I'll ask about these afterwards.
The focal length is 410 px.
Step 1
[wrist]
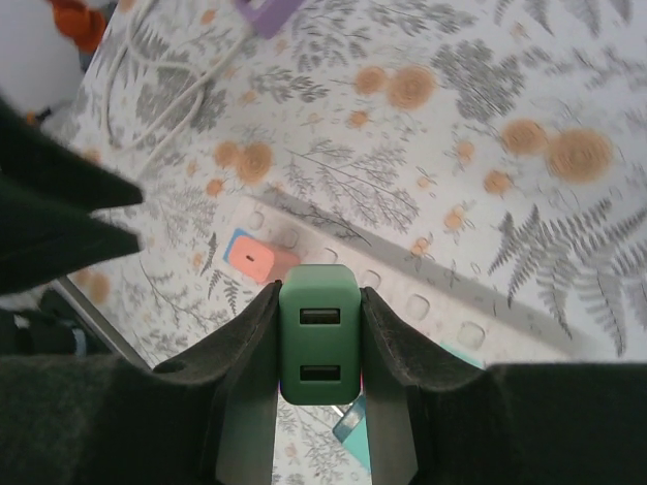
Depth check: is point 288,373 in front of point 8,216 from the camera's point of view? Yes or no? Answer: Yes.
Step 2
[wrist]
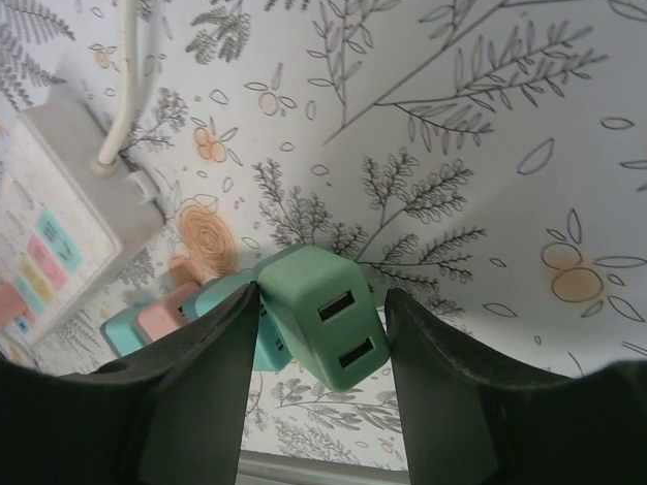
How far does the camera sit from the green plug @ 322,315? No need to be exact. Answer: About 13 cm.
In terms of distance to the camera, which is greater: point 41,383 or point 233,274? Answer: Point 233,274.
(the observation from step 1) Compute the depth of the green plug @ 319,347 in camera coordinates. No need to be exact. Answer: About 12 cm.
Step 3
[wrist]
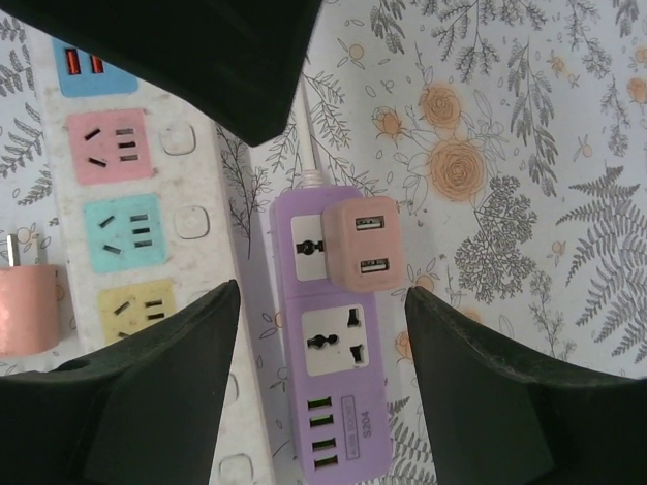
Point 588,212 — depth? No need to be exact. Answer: About 29 cm.
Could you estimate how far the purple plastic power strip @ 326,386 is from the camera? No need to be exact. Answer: About 21 cm.
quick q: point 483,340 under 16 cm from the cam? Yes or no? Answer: Yes.
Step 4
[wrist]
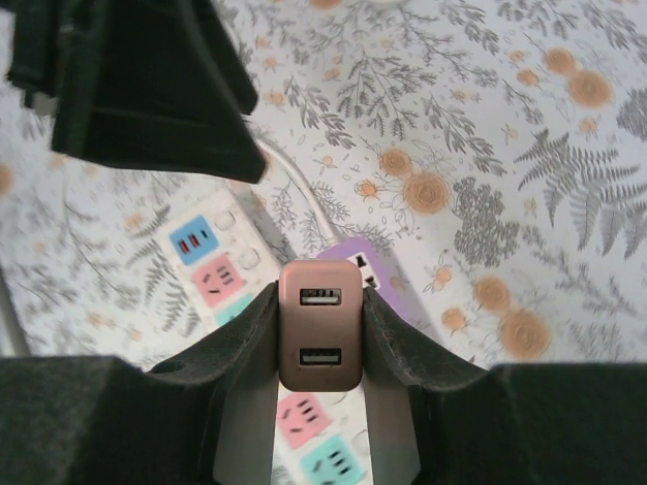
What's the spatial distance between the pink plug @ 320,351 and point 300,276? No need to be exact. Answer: About 2 cm.
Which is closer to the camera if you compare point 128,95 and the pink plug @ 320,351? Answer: The pink plug @ 320,351.
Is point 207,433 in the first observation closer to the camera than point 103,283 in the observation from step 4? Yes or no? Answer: Yes.
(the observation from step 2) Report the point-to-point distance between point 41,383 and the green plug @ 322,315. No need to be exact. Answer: About 9 cm.
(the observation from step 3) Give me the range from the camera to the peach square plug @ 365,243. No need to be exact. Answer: About 17 cm.
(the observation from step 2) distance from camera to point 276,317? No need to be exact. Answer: About 15 cm.
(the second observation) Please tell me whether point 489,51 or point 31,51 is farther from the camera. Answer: Point 31,51.
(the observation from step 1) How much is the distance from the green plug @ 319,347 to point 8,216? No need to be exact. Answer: About 19 cm.
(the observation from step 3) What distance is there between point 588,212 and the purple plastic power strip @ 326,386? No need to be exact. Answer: About 22 cm.
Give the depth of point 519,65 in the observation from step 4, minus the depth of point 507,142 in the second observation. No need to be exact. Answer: 30 cm.
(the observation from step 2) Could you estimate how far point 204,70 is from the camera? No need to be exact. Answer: About 15 cm.
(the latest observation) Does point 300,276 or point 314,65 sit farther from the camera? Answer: Point 314,65.
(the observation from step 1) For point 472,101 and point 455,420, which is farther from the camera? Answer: Point 472,101.
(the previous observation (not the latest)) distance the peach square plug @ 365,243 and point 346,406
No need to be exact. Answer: About 10 cm.
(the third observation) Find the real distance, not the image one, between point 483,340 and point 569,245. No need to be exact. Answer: About 23 cm.
